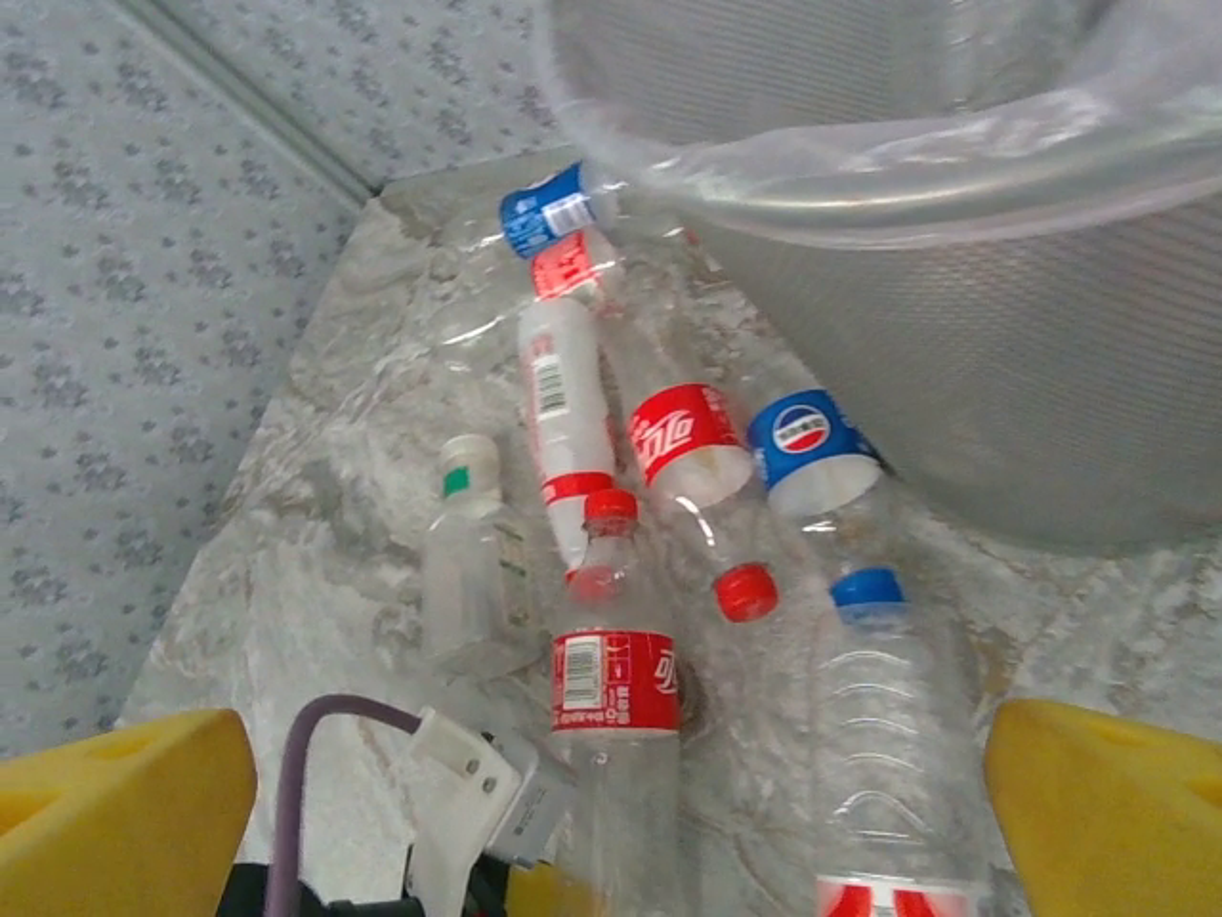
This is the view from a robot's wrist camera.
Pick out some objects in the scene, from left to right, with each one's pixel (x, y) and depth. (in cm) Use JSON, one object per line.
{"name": "white bottle", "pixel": [482, 618], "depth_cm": 43.8}
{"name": "blue label bottle", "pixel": [537, 216], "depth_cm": 57.2}
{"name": "white bottle", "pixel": [568, 411], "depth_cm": 47.4}
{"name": "clear plastic bottle", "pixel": [615, 702], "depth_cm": 36.3}
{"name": "clear plastic bottle", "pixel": [694, 461], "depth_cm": 40.2}
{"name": "blue label bottle", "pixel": [799, 430], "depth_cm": 37.1}
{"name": "clear plastic bottle", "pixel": [900, 809], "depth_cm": 28.5}
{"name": "mesh trash can", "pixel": [991, 230], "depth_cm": 13.4}

